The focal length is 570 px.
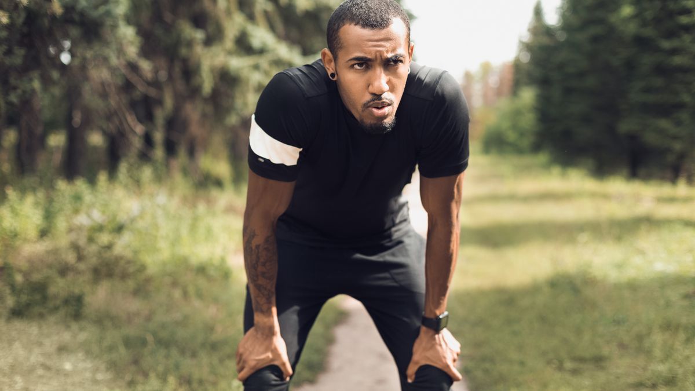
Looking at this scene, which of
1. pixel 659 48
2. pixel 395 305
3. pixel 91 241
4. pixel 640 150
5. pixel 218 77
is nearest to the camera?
pixel 395 305

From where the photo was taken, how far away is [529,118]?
139 ft

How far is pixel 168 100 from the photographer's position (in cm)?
970

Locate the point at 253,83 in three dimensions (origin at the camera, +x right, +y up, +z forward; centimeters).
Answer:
(-162, 194, 974)

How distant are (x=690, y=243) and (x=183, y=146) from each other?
29.2ft

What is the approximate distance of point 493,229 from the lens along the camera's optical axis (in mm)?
11484

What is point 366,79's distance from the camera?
2430 mm

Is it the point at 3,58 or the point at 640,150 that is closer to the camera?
the point at 3,58

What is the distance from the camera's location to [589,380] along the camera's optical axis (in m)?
4.64

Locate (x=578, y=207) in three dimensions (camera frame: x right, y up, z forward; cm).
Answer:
(517, -27, 1268)

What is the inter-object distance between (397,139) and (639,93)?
17213mm

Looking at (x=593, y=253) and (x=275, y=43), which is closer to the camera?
(x=593, y=253)

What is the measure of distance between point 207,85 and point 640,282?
7.02 m

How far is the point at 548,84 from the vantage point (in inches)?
1183

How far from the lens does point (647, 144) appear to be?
64.7 ft

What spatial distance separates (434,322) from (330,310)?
3.81 metres

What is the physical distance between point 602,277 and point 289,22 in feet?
29.9

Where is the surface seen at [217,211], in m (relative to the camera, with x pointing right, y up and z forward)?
(-2.28, -0.27, 9.90)

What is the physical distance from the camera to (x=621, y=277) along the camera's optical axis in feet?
23.3

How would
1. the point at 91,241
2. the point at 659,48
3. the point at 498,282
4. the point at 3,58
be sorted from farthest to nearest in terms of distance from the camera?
the point at 659,48, the point at 498,282, the point at 91,241, the point at 3,58

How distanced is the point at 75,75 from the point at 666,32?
1449 centimetres

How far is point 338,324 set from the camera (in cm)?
633

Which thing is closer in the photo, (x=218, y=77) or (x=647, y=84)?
(x=218, y=77)
